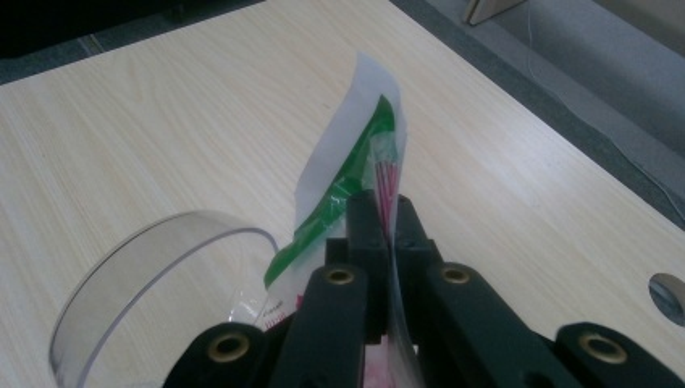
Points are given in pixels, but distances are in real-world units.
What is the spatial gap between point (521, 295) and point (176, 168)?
1.048ft

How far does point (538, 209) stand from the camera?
13.61 inches

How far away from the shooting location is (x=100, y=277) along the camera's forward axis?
0.096 m

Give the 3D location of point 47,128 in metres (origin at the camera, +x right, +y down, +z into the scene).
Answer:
(-0.265, -0.059, 0.314)

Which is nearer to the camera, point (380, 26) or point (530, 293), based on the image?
point (530, 293)

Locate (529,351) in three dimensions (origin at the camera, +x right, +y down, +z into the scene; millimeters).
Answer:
(27, 23, 51)

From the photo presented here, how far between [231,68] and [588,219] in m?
0.402

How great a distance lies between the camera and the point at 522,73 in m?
1.372

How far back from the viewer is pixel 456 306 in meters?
0.061

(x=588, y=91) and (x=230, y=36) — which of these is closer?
(x=230, y=36)

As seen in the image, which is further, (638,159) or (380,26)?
(638,159)

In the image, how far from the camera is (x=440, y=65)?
0.431 metres

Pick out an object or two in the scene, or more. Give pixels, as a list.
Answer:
- green band (356,172)

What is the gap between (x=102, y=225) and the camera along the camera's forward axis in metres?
0.277

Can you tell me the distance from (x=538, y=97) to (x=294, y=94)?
125.8 centimetres

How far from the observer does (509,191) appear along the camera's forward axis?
1.152ft

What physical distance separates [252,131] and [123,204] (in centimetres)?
12.9

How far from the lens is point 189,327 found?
25.1 centimetres
